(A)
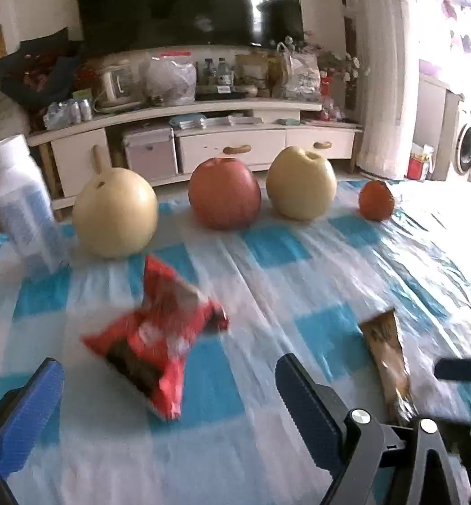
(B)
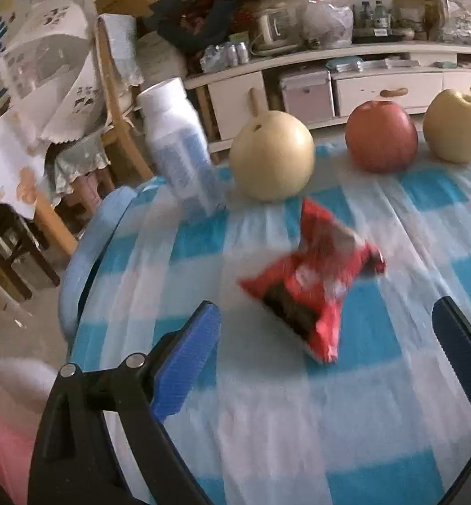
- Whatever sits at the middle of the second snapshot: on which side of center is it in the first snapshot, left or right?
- Left.
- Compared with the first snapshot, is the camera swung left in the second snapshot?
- Yes.
